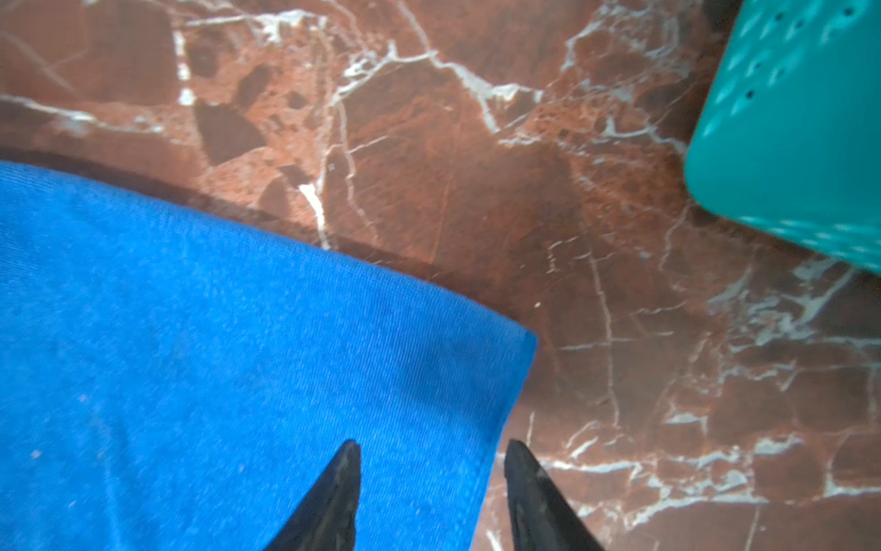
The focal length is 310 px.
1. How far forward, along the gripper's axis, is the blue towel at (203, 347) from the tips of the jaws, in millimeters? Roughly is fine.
40
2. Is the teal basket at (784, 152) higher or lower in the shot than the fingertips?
higher
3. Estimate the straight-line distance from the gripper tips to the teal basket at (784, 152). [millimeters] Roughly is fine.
119
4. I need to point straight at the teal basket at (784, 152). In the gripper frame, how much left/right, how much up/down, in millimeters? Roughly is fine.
right 87; up 79
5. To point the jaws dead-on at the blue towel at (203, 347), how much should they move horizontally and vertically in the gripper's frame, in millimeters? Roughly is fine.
left 90; up 7
